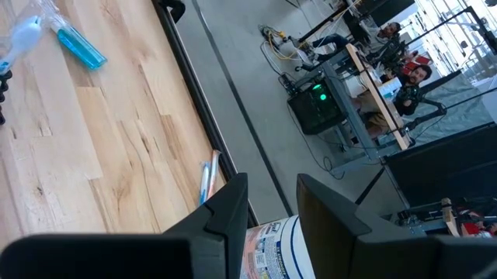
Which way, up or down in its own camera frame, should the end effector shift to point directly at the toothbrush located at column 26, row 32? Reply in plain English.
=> In my own camera frame, to point at the toothbrush located at column 26, row 32 I have to go up.
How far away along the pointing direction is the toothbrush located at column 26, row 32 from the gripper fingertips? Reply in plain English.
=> Measured along the approach axis, the fingertips are short of the toothbrush located at column 26, row 32 by 11.1 cm.
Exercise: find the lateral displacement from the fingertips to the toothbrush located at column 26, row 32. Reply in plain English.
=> In the left-right direction, the toothbrush located at column 26, row 32 is displaced from the claw by 17.9 cm left.
